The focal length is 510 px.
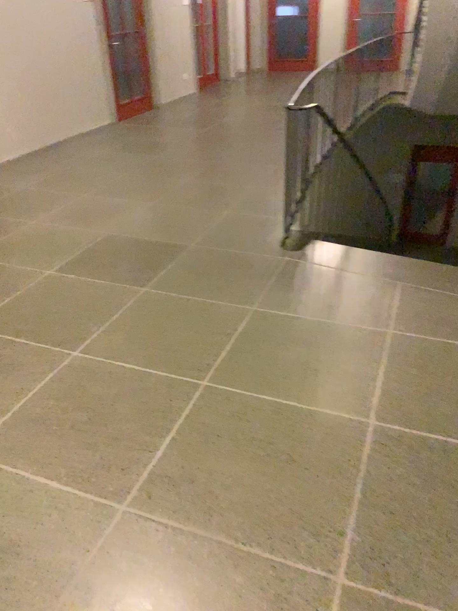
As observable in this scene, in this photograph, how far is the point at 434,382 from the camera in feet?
7.18

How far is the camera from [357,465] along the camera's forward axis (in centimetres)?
181

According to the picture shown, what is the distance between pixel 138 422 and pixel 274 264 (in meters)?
1.53

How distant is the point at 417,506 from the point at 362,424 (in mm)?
384

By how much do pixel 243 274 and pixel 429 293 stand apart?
1076 millimetres

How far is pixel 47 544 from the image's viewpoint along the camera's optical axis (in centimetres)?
158

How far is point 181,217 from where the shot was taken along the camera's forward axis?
399 cm

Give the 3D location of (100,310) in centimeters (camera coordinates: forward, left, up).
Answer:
(281, 71, -6)

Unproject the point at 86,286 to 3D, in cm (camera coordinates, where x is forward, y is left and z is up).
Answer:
(306, 86, 7)

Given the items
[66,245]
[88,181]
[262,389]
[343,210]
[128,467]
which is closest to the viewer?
[128,467]

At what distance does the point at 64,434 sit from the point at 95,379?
338 mm

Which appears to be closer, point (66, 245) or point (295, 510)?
point (295, 510)

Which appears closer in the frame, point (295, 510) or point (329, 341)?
point (295, 510)

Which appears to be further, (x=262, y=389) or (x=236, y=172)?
(x=236, y=172)

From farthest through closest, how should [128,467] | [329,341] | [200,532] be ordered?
[329,341] > [128,467] > [200,532]

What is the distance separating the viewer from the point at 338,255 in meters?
3.31

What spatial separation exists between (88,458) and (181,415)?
393 mm

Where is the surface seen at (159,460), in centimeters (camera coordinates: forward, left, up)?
(186, 25, -59)

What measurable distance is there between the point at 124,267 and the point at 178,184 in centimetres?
168

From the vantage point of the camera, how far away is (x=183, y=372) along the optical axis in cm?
231

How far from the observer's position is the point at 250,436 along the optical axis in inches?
76.8

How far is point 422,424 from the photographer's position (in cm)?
197

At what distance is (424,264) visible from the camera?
315 centimetres
